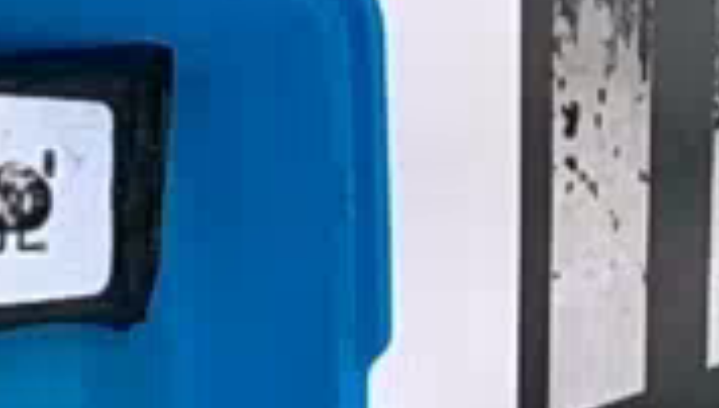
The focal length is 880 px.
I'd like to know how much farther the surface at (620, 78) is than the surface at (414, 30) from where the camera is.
Looks like 167.0 centimeters.
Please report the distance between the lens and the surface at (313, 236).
I'd estimate 26.7 centimeters.
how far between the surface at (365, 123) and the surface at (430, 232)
Somewhere around 14.6 centimeters.
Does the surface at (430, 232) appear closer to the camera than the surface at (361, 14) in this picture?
no
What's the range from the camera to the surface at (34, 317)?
I'd estimate 23.3 centimeters.
